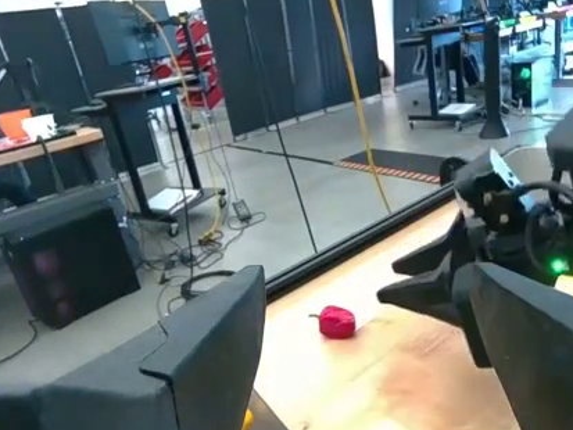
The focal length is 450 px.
Which is the closer of the two, the point at (286, 212) or the point at (498, 286)?
Answer: The point at (498, 286)
Which is the closer of the two, the point at (151, 244) or the point at (61, 298)?
Answer: The point at (61, 298)
Which is the closer of the two, the point at (172, 321) or the point at (283, 230)?
Answer: The point at (172, 321)
Tell me the distance from the viewpoint to the point at (74, 79). Give it in m.
Answer: 3.71m
I'd like to know the distance between the point at (61, 298) and the point at (172, 321). Give it in m.
Answer: 2.76m
